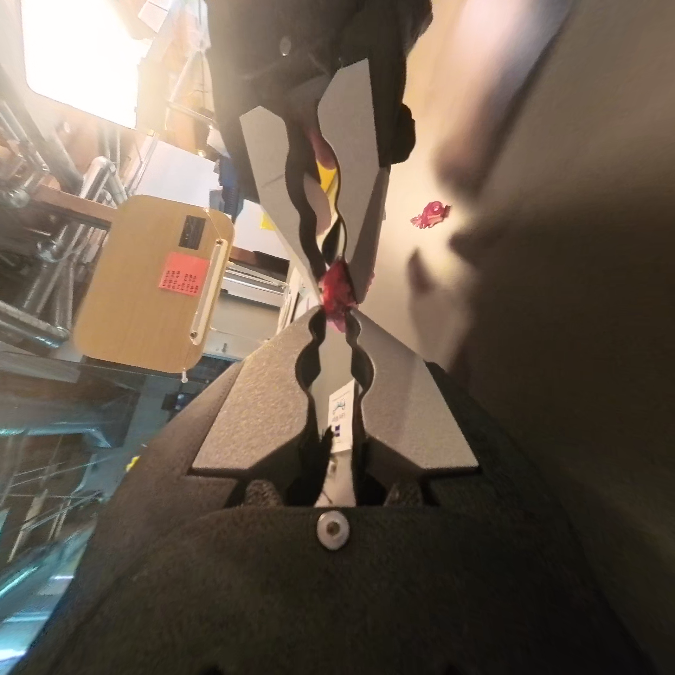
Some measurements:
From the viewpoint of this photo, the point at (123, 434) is 496 centimetres away.
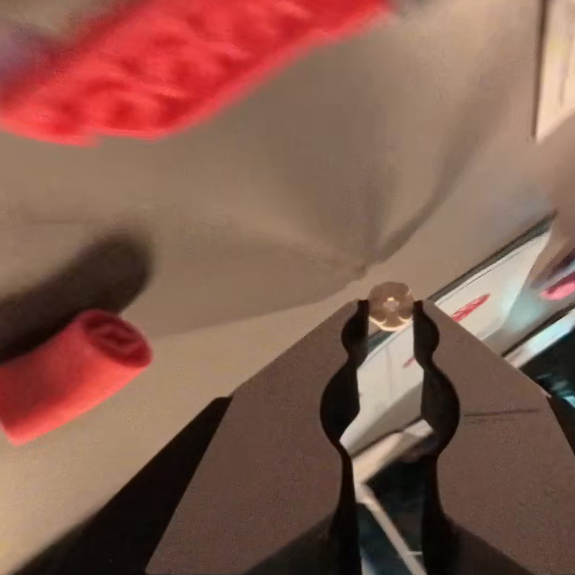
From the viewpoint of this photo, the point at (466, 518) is 6 centimetres away.
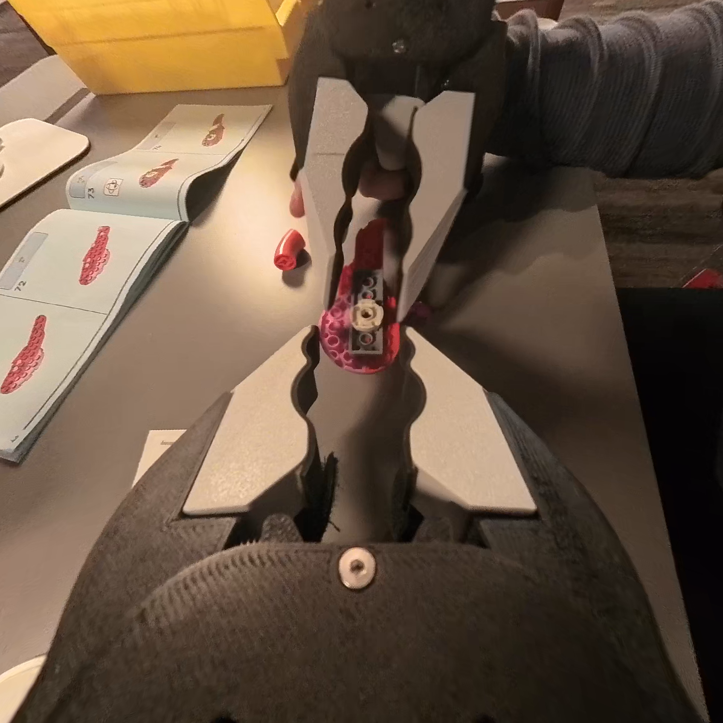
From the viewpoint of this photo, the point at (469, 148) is 13 centimetres away.
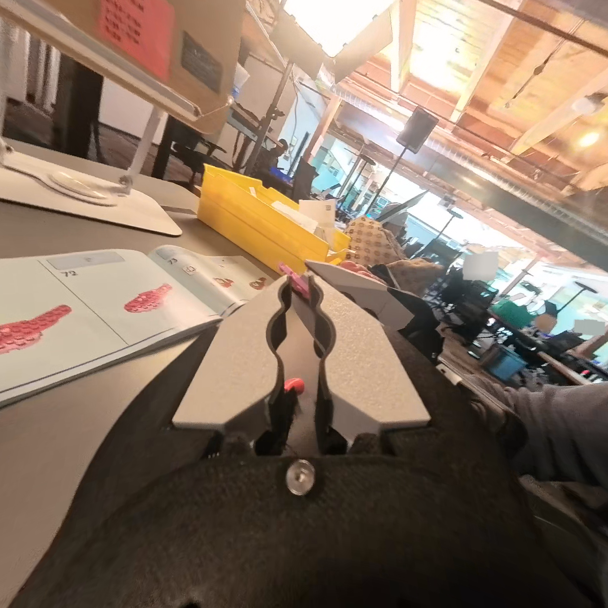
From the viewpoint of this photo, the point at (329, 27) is 72 centimetres away.
